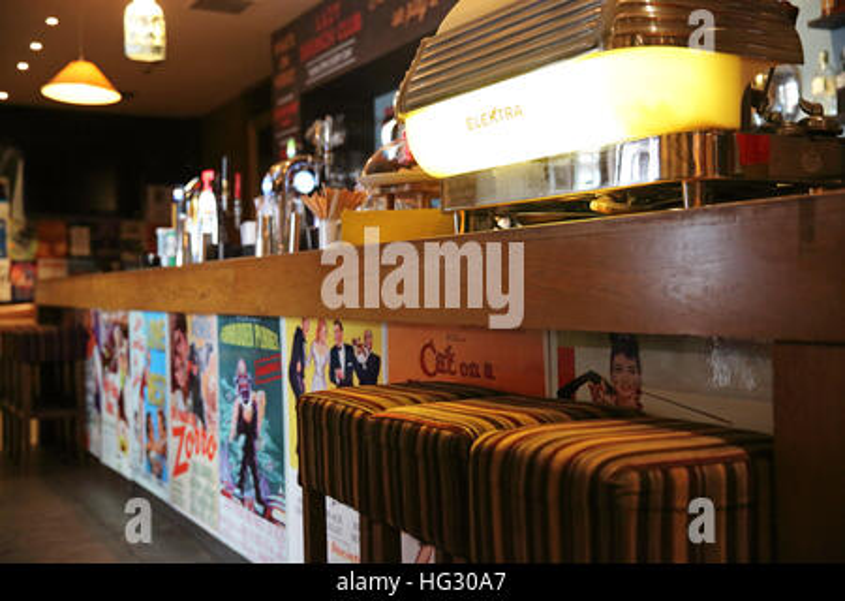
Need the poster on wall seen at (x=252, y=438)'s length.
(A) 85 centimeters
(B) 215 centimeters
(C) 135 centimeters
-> A
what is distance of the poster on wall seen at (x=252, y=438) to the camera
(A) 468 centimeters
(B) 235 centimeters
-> A
